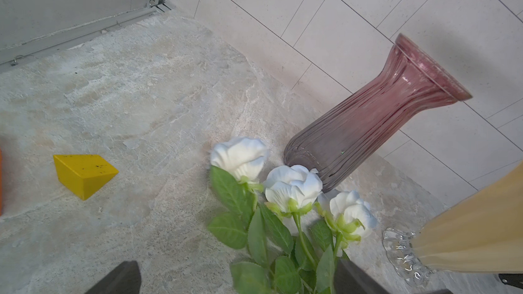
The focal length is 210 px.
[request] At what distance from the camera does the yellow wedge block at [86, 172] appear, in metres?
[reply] around 0.175 m
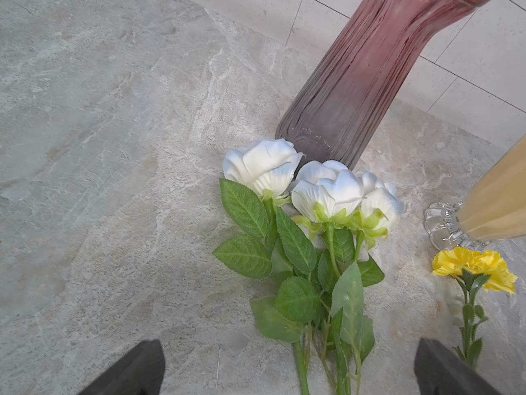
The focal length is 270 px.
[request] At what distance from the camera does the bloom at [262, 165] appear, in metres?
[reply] around 0.245 m
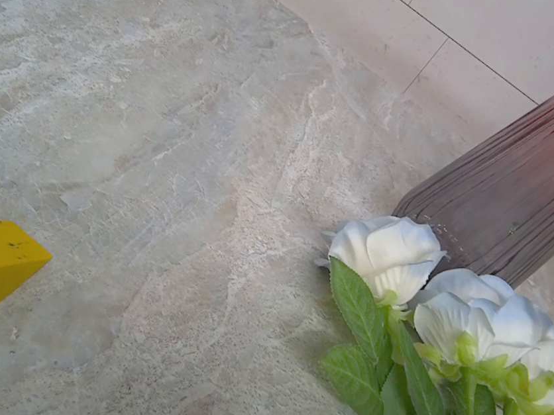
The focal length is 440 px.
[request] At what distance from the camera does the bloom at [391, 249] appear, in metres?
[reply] around 0.269 m
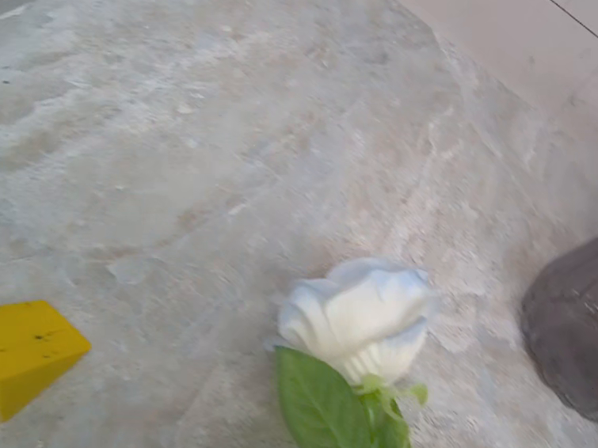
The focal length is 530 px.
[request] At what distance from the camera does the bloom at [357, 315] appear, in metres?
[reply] around 0.219 m
